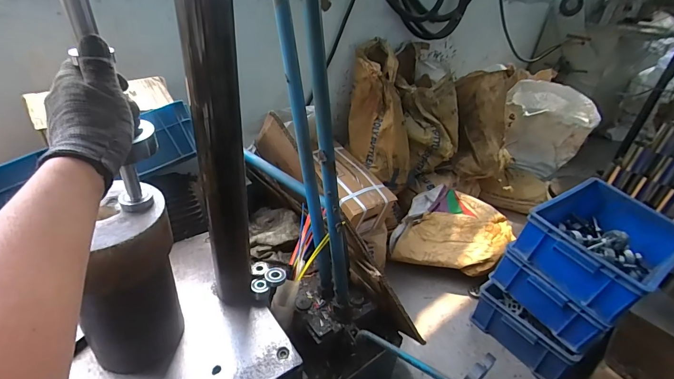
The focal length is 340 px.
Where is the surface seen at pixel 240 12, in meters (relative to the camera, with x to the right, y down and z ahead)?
(-0.291, -0.534, 1.022)

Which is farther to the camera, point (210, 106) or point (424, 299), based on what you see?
point (424, 299)

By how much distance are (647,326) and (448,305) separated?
0.58m

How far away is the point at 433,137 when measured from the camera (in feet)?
4.81

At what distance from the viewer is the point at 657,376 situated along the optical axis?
1.14 metres

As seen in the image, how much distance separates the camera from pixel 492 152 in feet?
5.16

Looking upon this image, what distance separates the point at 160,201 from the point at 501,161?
1523 mm

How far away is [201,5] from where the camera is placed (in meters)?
0.37

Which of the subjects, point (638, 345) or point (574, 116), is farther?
point (574, 116)

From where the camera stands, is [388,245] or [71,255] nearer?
[71,255]

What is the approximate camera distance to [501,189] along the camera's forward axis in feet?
5.84

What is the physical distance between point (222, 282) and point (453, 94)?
1192 mm

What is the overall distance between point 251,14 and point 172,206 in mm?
618

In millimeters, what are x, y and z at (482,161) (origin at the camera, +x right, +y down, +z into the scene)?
(658, -126, 1580)

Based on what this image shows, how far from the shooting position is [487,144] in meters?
1.57

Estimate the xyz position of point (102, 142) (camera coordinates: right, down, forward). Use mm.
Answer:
(-213, -43, 308)

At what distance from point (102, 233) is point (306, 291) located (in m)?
0.47

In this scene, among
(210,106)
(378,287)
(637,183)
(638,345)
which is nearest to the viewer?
(210,106)

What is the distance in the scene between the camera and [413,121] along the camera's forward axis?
4.818 ft

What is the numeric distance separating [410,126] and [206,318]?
3.735ft

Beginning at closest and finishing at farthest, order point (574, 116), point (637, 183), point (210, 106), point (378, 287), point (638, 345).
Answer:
point (210, 106) < point (378, 287) < point (638, 345) < point (637, 183) < point (574, 116)

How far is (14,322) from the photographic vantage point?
18.4cm

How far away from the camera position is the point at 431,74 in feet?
4.73
